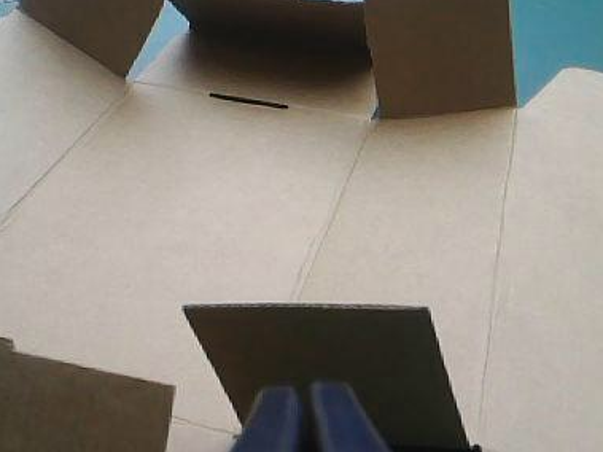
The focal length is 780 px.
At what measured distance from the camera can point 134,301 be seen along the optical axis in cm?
40.7

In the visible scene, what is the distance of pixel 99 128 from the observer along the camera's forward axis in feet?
1.789

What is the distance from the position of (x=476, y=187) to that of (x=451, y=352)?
144mm

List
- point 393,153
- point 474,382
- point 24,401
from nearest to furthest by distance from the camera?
point 24,401, point 474,382, point 393,153

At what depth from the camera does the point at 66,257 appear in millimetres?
435

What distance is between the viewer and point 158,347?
1.250 feet

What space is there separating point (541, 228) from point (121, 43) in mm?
314

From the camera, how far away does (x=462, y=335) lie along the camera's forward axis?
38.6cm

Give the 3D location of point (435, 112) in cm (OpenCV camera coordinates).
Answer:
(9.3, -8.0, 55.2)

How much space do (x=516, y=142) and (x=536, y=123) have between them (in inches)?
1.19

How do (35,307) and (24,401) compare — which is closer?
(24,401)

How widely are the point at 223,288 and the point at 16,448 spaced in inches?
6.67

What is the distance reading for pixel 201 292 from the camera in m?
0.413

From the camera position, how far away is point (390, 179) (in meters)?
0.494

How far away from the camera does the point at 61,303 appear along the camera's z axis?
0.406 meters

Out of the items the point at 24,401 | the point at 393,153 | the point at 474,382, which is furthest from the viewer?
the point at 393,153

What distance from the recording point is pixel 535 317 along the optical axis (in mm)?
395

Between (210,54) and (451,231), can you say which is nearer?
(451,231)

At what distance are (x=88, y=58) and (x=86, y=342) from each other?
271 mm

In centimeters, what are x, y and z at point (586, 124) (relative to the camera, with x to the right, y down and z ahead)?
(19.4, -6.9, 54.2)

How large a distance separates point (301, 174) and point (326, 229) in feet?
0.196

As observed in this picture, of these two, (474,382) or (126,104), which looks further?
(126,104)

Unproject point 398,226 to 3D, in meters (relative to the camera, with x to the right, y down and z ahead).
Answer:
(0.056, 0.000, 0.456)
